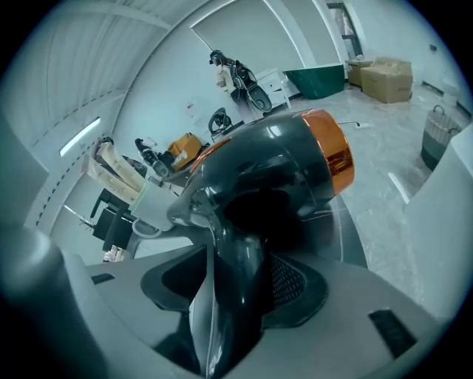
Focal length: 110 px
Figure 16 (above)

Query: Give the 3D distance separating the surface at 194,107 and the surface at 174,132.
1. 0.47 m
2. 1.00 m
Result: 2
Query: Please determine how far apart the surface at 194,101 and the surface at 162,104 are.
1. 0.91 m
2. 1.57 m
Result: 1
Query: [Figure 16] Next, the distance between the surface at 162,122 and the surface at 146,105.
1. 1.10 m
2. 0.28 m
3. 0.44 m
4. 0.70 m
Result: 4
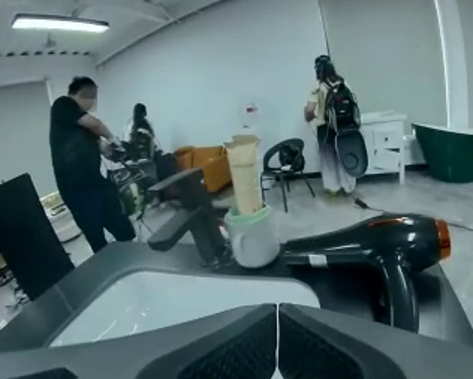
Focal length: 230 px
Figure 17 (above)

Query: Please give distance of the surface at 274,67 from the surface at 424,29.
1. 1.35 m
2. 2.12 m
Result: 2
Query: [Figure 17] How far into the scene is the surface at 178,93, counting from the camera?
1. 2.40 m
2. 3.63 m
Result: 2
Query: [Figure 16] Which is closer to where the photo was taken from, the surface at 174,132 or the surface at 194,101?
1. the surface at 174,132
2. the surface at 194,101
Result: 2
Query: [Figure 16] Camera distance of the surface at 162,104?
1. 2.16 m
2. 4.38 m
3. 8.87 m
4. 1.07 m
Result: 1
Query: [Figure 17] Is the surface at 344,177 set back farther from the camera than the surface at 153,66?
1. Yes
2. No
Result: 2
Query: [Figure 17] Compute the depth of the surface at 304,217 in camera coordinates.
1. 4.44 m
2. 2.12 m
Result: 2
